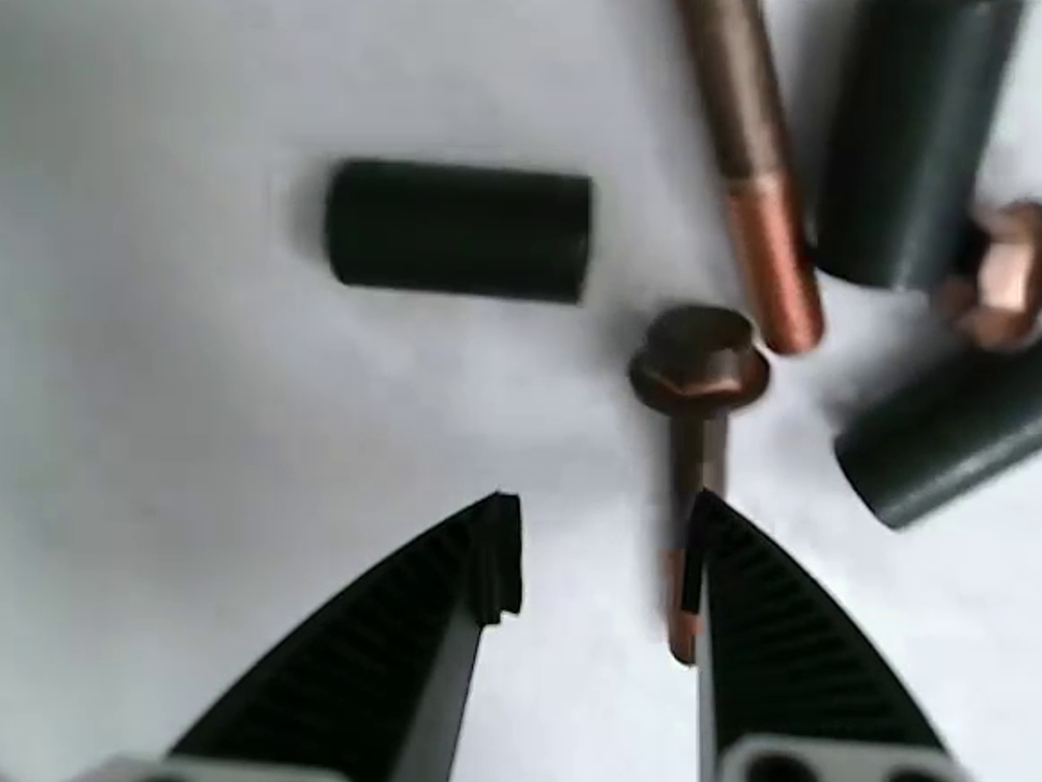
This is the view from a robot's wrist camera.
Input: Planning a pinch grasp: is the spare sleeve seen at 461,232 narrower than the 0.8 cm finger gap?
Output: no
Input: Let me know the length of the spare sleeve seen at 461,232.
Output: 3.9 cm
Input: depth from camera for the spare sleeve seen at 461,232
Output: 11.6 cm
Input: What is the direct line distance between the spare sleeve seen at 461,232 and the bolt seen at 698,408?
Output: 4.5 cm
